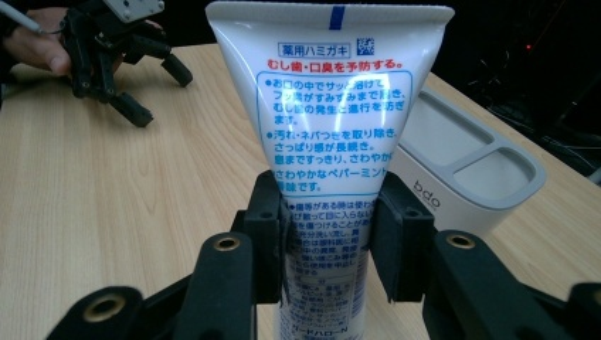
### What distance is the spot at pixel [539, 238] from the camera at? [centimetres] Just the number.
30.4

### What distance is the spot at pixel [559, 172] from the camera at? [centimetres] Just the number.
38.3

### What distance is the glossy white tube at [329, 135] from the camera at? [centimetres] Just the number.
7.9

